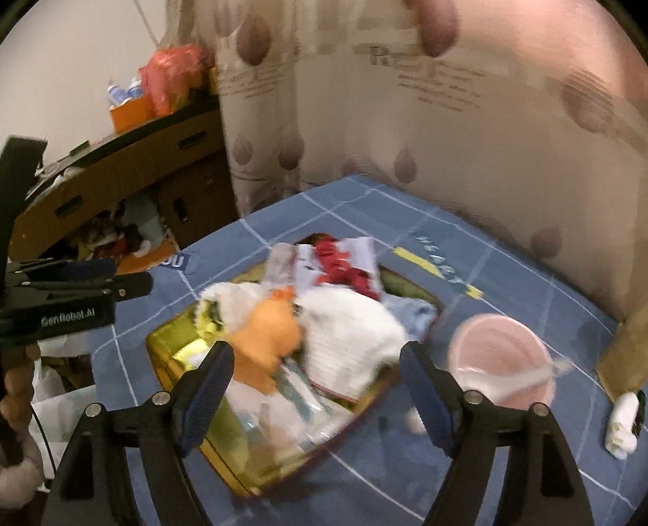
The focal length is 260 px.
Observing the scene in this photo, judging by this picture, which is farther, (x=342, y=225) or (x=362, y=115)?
(x=362, y=115)

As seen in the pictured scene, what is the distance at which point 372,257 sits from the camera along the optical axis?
25.8cm

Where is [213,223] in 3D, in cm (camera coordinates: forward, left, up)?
(88.0, 39.9, 14.6)

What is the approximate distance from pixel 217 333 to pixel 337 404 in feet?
0.390

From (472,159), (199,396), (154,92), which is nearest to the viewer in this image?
(199,396)

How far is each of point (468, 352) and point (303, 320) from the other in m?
0.142

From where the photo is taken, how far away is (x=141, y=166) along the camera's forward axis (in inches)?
22.08

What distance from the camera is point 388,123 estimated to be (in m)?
0.432

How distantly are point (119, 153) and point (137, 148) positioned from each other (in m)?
0.056

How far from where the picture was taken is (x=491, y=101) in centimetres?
26.4

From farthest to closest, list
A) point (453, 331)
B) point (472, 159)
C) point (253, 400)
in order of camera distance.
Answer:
point (472, 159)
point (453, 331)
point (253, 400)

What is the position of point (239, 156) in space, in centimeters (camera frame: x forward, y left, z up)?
(60.2, 21.3, 27.3)

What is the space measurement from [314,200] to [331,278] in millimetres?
243

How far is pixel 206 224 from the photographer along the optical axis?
86.2 centimetres

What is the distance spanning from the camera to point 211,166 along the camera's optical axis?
0.748m

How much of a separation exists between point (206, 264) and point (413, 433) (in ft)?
1.066

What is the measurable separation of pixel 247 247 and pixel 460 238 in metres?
0.330

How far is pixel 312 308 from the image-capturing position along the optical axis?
0.661ft

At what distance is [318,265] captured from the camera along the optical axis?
26.4 centimetres

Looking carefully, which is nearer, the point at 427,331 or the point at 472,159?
the point at 427,331

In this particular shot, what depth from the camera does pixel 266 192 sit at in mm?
730

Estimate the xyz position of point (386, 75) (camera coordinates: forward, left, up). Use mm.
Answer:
(372, -115, 340)

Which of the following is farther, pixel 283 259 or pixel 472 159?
pixel 472 159
